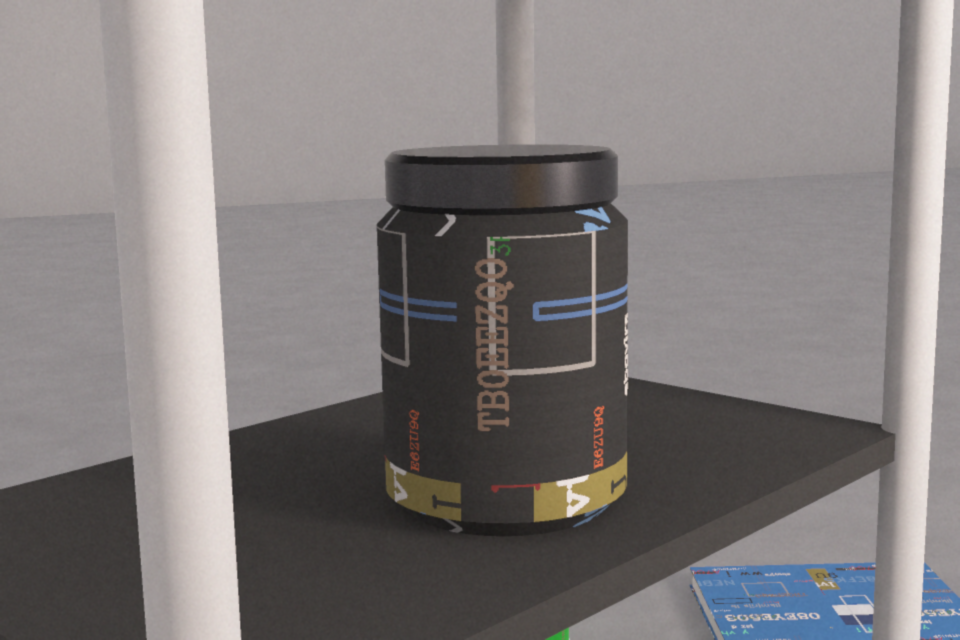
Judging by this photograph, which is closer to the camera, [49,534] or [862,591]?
[49,534]

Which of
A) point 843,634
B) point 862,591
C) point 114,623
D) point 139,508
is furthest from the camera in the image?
point 862,591

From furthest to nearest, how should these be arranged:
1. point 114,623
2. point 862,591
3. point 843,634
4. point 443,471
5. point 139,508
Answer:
point 862,591
point 843,634
point 443,471
point 114,623
point 139,508

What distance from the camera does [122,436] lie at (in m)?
1.089

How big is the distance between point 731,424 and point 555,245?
152mm

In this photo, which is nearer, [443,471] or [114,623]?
[114,623]

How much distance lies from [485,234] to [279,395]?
3.083 ft

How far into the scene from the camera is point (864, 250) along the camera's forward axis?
2167 millimetres

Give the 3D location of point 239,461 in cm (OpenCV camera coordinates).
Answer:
(-7.9, 4.7, 40.3)

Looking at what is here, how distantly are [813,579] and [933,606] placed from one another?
6.9cm

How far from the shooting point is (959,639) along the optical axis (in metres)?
0.640

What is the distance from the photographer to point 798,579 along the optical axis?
0.721 meters

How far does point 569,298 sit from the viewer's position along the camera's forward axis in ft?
1.043

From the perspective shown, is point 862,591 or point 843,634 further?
point 862,591

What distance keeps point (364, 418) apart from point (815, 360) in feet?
3.179

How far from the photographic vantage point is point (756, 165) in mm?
3779

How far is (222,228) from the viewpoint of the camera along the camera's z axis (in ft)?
8.849

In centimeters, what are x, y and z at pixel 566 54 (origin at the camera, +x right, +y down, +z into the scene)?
(24.6, -75.6, 348.2)

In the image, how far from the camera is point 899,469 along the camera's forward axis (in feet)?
1.385

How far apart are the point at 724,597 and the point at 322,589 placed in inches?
17.55

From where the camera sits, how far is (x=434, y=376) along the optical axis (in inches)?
12.72

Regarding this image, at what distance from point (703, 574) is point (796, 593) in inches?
2.22

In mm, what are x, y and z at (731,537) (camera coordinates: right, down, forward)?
(72, 62, 349)
